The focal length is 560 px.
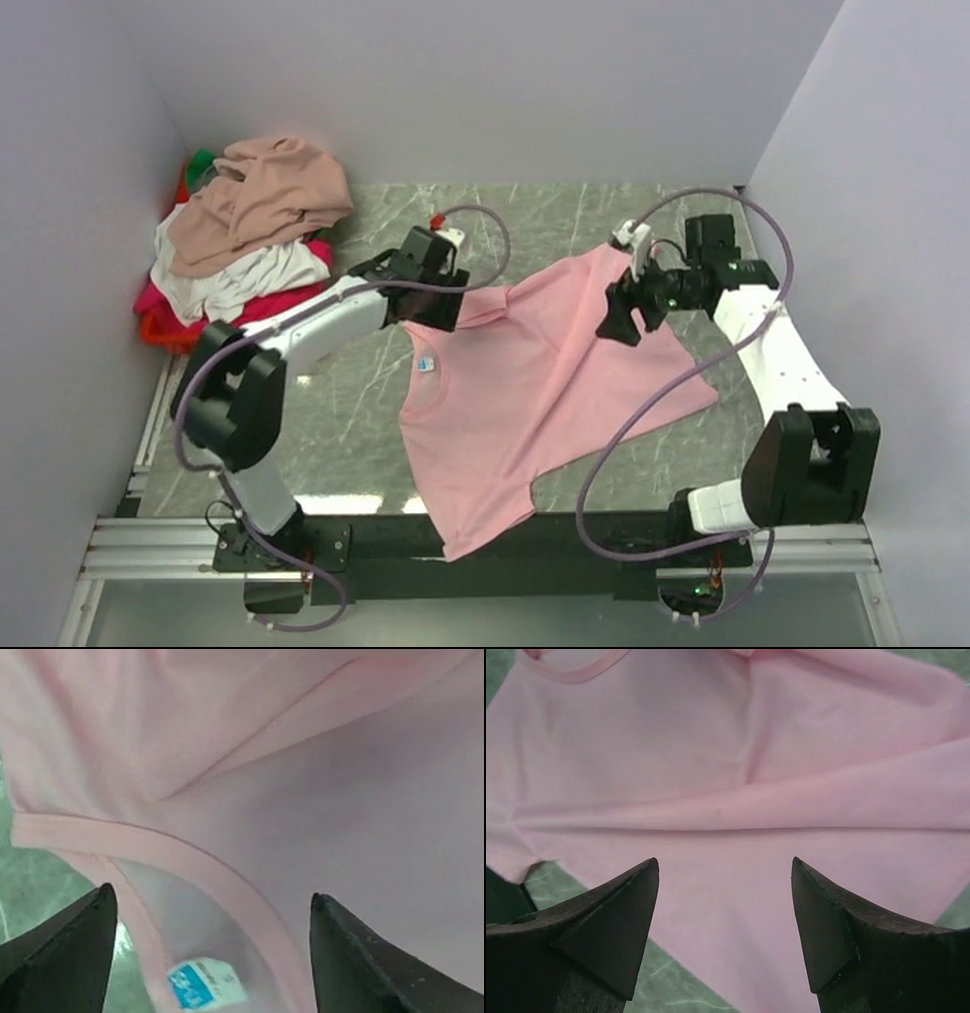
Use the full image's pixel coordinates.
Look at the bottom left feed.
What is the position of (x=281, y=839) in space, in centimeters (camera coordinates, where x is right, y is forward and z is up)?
(1.6, 22.8, -0.4)

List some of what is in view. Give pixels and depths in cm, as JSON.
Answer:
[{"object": "collar", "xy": [208, 884], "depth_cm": 23.1}]

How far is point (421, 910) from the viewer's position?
238mm

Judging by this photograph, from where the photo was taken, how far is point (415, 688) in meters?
0.217

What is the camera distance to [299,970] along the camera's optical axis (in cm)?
24.1

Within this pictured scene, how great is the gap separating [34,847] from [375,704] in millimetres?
145

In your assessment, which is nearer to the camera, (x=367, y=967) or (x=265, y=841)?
(x=367, y=967)

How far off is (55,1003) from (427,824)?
0.566ft

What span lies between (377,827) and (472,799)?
4.0 centimetres

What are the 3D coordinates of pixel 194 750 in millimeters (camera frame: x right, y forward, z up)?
(-19, 219, 31)

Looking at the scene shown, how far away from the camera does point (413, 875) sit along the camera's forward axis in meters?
0.234

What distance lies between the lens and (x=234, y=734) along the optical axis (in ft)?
0.715

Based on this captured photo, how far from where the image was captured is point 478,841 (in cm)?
23.2

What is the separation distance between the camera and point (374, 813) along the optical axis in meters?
0.227

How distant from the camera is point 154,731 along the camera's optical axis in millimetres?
216

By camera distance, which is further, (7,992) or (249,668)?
(249,668)

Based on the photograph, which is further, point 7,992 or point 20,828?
point 20,828

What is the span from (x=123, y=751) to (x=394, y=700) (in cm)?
10.7
